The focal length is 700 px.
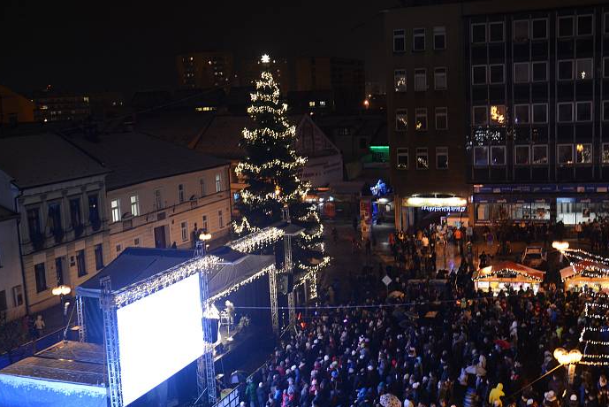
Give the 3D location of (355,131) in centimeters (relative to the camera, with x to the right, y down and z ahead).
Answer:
(460, -646, 6306)

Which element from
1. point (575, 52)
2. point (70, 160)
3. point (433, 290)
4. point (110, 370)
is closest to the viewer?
point (110, 370)

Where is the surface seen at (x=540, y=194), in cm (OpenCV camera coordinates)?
(1353, -53, 4035)

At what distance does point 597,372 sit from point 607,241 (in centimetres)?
1653

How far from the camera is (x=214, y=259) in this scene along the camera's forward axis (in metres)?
20.9

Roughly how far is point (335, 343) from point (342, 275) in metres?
13.0

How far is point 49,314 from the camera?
29.6 metres

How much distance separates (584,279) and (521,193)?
17.2m

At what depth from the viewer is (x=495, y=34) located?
1584 inches

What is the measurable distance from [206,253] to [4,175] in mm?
13800

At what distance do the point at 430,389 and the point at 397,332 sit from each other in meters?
4.13

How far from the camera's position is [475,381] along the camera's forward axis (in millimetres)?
17554

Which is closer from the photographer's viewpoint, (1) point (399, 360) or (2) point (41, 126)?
(1) point (399, 360)

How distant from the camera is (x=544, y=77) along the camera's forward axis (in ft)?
131

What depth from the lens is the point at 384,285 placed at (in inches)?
1063

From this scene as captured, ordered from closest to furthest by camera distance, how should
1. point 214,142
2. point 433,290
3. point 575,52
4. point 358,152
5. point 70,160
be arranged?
point 433,290, point 70,160, point 575,52, point 214,142, point 358,152

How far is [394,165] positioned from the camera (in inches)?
1687

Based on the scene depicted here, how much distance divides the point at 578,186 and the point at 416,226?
31.6 feet

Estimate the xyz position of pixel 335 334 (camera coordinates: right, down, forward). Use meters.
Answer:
(0.90, 3.80, 20.45)

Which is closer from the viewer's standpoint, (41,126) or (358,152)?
(41,126)

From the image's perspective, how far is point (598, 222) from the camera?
3797 centimetres

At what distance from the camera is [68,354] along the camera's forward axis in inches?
718

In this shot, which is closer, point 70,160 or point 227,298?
point 227,298
